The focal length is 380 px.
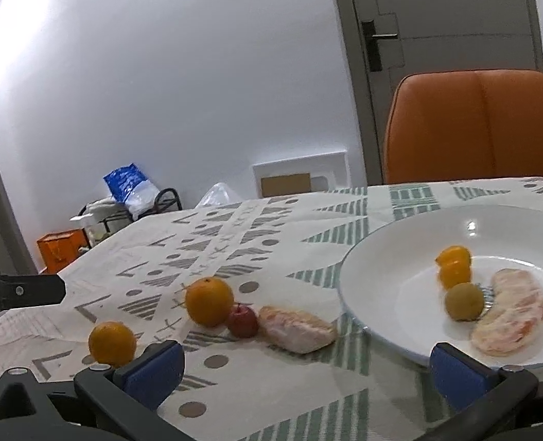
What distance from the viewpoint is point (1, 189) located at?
88.92 inches

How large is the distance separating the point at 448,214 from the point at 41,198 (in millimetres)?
2818

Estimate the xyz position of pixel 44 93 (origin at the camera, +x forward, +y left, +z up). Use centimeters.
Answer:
(211.2, 150.6, 85.7)

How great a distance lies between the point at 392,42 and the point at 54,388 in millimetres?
1718

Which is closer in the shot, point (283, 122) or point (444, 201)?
point (444, 201)

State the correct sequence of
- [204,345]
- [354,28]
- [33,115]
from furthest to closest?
[33,115], [354,28], [204,345]

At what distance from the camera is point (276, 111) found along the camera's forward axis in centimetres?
175.8

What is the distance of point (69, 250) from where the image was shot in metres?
2.289

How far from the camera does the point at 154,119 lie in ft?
6.433

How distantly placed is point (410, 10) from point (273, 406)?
66.02 inches

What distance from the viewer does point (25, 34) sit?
1.990 m

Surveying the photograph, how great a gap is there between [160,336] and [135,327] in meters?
0.038

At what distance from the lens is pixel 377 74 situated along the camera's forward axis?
1.554m

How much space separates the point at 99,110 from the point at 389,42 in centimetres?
161.5

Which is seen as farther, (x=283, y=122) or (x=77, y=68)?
(x=77, y=68)

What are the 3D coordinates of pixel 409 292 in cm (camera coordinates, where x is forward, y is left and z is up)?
(27.2, -10.3, -5.3)

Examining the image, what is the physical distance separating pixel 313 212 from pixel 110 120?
1.931 m

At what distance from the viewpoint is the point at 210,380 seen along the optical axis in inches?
9.48

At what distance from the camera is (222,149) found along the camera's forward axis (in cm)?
190.8

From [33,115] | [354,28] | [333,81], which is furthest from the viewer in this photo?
[33,115]

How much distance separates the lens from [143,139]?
2.026 m

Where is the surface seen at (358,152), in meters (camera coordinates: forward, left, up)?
(1.711, -0.393, 0.315)

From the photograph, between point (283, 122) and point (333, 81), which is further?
point (283, 122)
